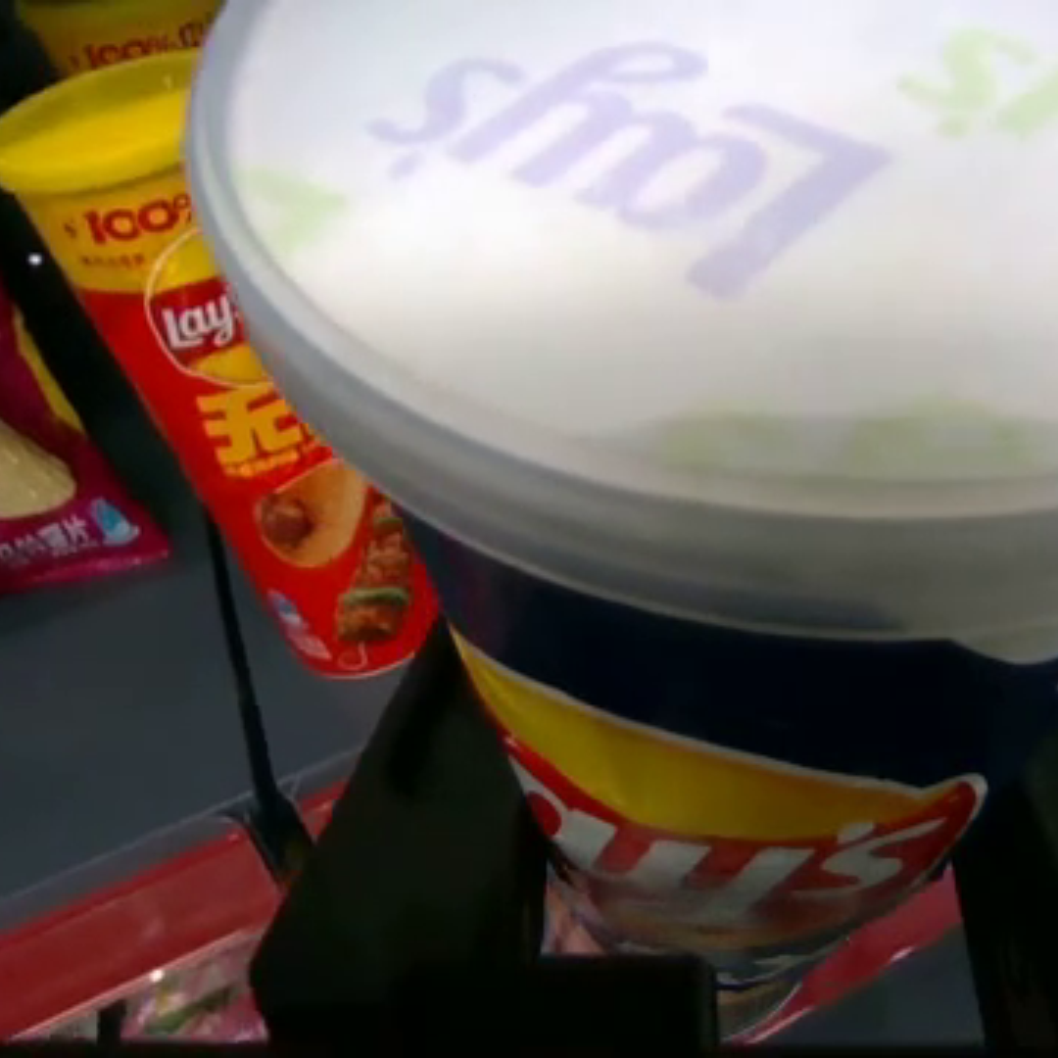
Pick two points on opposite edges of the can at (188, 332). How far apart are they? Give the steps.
Real size ≈ 20.6 cm
Endpoints: (76, 79), (341, 676)
Size in pixels = sqrt((341 - 76)^2 + (676 - 79)^2) = 653 px
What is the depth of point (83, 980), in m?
0.315
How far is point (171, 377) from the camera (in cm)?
26.3
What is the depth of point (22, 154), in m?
0.229
